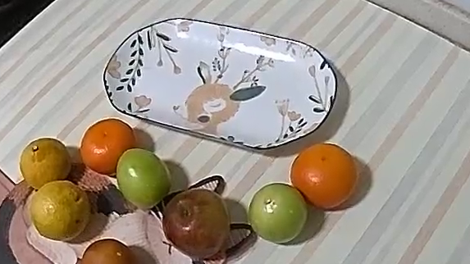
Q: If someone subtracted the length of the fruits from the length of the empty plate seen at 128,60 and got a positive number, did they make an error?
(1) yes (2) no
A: (2) no
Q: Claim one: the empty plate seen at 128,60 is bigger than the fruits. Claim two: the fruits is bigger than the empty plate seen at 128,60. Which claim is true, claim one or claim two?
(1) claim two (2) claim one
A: (2) claim one
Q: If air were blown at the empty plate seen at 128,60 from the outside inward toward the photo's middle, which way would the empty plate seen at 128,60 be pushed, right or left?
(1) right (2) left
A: (1) right
